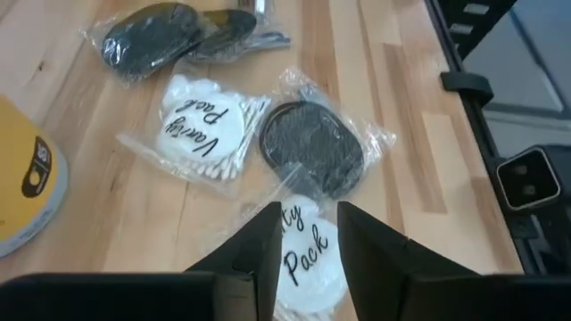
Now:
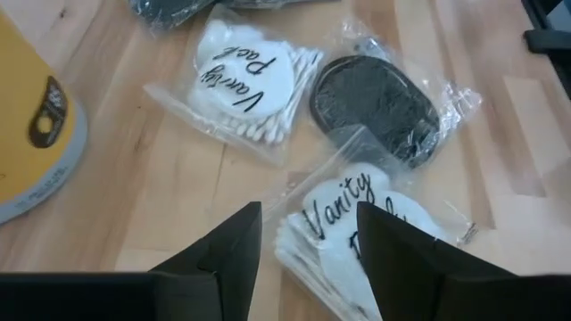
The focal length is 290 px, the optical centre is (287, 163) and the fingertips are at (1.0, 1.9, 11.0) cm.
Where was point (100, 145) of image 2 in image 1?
[80, 188]
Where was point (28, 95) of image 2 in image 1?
[22, 158]
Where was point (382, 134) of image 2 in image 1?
[315, 169]
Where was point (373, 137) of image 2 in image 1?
[307, 173]
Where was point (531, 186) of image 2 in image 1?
[436, 206]
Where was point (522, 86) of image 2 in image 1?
[435, 121]
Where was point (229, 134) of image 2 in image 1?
[191, 174]
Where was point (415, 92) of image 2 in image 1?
[344, 132]
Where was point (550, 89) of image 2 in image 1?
[458, 123]
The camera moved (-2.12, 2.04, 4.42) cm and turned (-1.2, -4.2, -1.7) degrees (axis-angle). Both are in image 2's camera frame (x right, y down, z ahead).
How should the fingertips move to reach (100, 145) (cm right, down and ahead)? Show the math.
Match in image 1: (80, 188)
Lens distortion: small
Without the rotation = (80, 188) rotated by (1.2, 4.2, 1.7) degrees = (110, 175)
Disparity in y = 175 − 145 = 30 px
Pixels from centre = 175 − 163 = 12 px
Depth = (focal length × move down − pixels from centre × move ahead) / disparity = (290 × 2.04 − 12 × 4.42) / 30 = (591.6 − 53.04) / 30 = 538.56 / 30 = 18.0 cm
Right of the camera = (x − centre x) × depth / focal length = (100 − 287) × 18.0 / 290 = -11.6 cm
Down from the camera = (y − centre y) × depth / focal length = (145 − 163) × 18.0 / 290 = -1.1 cm
From the fingertips = (right, down, depth) − fingertips = (-11.6, -1.1, 18.0) − (1.0, 1.9, 11.0) = (-12.6, -3.0, 7.0) cm
Between the fingers? no
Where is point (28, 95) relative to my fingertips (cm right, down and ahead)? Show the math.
Match in image 1: (22, 158)
Lens distortion: small
Without the rotation = (22, 158) rotated by (1.2, 4.2, 1.7) degrees = (59, 145)
Disparity in y = 145 − 95 = 50 px
Pixels from centre = 145 − 163 = -18 px
Depth = (focal length × move down − pixels from centre × move ahead) / disparity = (290 × 2.04 − (-18) × 4.42) / 50 = (591.6 − (-79.56)) / 50 = 671.16 / 50 = 13.4 cm
Right of the camera ≈ -12.2 cm
Down from the camera ≈ -3.2 cm
From the fingertips = (right, down, depth) − fingertips = (-12.2, -3.2, 13.4) − (1.0, 1.9, 11.0) = (-13.2, -5.1, 2.4) cm
Between the fingers? no
